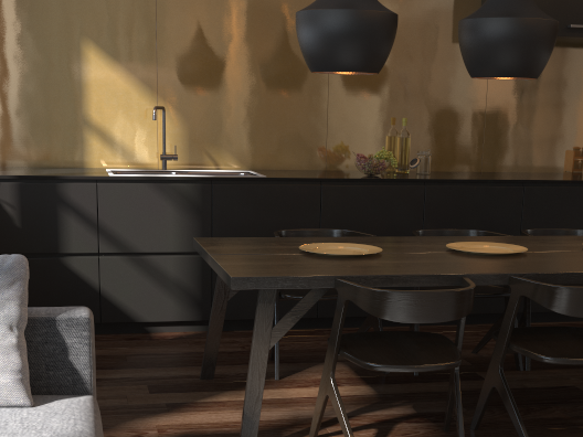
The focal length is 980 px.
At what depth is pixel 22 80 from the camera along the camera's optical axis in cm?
593

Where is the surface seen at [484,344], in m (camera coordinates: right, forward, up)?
(1.03, 5.18, -0.67)

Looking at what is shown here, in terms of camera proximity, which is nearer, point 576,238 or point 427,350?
point 427,350

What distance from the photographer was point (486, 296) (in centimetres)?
476

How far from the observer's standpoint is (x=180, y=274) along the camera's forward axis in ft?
18.2

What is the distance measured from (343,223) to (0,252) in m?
1.93

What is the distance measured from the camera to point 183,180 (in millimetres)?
5511

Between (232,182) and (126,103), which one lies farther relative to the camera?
(126,103)

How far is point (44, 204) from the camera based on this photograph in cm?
534

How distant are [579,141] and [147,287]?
3161 mm

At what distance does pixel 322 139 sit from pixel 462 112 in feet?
3.13

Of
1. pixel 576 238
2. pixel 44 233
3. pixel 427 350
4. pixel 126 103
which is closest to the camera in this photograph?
pixel 427 350

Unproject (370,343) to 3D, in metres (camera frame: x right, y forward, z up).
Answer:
(0.30, 3.70, -0.48)

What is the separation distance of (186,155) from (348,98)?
1.09 m

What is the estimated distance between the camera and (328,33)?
3900mm

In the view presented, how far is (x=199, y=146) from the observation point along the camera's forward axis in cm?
619

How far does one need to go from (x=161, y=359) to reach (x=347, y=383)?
1.01 meters

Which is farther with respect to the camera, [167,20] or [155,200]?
[167,20]

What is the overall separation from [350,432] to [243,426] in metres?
0.40

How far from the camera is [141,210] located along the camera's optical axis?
5.46 meters

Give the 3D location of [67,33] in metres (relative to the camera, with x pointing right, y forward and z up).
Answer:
(-1.31, 5.96, 1.07)

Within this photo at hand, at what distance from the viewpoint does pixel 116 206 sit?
5424 millimetres

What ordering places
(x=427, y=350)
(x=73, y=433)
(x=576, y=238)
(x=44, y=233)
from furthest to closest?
(x=44, y=233), (x=576, y=238), (x=427, y=350), (x=73, y=433)
